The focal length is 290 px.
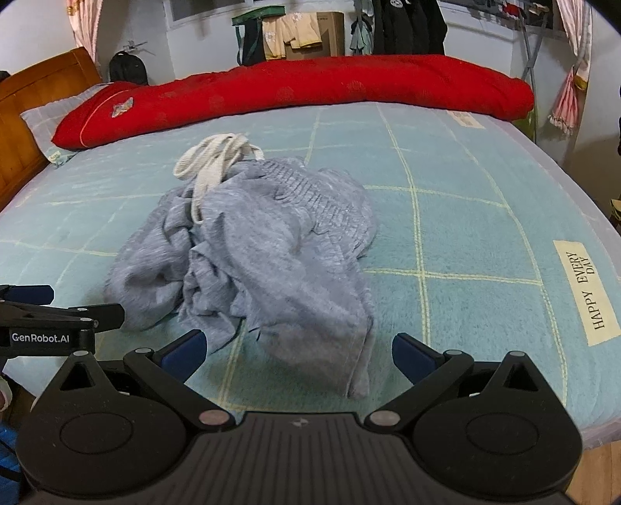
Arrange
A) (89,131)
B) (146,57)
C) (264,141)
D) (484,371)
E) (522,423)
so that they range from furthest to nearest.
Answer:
(146,57) > (89,131) > (264,141) > (484,371) > (522,423)

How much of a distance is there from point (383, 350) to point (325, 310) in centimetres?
7.8

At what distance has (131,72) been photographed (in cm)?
140.4

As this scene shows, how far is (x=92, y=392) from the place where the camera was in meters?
0.06

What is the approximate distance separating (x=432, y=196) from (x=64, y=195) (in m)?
0.84

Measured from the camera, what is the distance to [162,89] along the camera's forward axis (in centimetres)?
86.3

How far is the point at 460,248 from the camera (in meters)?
0.30

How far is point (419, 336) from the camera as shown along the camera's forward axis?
23.1 cm

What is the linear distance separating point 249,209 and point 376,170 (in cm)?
31.0

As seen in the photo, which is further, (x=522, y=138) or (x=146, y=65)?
(x=146, y=65)

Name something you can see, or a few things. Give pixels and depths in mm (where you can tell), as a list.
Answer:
- white drawstring [213, 163]: 229 mm
- light blue bed blanket [465, 225]: 330 mm
- wooden headboard [35, 97]
- long red quilt [310, 89]: 713 mm

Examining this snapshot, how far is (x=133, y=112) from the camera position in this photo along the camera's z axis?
78.7cm

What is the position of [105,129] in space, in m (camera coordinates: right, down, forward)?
(-0.716, -0.525, 0.811)

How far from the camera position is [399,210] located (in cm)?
35.5

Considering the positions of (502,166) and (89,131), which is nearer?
(502,166)

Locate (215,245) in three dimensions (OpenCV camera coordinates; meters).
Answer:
(-0.058, -0.018, 0.195)

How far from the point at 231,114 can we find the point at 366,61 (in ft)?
1.59

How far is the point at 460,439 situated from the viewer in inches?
1.99
